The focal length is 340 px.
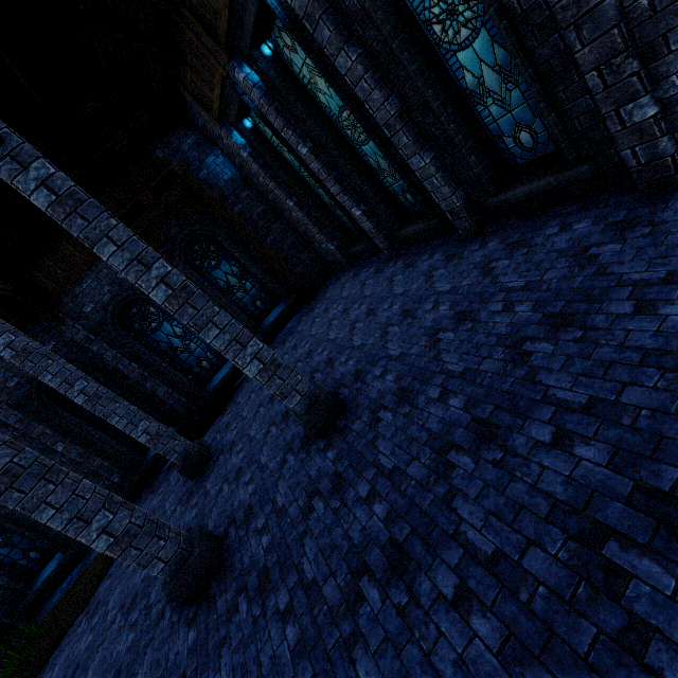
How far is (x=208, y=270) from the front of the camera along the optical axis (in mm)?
12242

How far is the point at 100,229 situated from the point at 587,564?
19.0 feet

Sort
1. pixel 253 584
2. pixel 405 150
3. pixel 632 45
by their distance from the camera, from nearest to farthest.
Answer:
pixel 632 45
pixel 253 584
pixel 405 150

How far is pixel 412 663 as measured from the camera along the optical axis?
2.54 meters

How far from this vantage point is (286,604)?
3.79 m

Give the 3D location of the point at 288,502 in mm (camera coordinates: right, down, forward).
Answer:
(-753, 2448, 5070)

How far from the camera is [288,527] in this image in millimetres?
4680

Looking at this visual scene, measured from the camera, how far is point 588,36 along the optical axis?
131 inches

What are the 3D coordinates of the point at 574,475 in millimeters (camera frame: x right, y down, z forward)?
(1816, 1049, 2611)

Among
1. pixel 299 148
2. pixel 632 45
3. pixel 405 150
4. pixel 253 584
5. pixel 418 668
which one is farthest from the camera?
pixel 299 148

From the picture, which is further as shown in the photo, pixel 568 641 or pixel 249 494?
pixel 249 494

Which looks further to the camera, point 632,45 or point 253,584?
point 253,584

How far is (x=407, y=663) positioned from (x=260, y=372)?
3.67 meters

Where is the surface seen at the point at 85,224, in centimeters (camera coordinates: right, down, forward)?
(-313, -142, 419)

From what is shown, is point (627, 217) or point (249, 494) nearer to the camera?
point (627, 217)

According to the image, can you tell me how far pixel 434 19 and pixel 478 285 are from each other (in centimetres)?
367

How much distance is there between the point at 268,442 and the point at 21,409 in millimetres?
8763

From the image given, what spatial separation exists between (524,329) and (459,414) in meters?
1.29

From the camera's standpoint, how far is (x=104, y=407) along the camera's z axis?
7871 millimetres

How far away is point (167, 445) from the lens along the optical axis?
845cm

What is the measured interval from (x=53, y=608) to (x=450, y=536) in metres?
12.0

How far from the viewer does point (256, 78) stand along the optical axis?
754 cm

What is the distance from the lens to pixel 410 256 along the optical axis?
27.7 feet
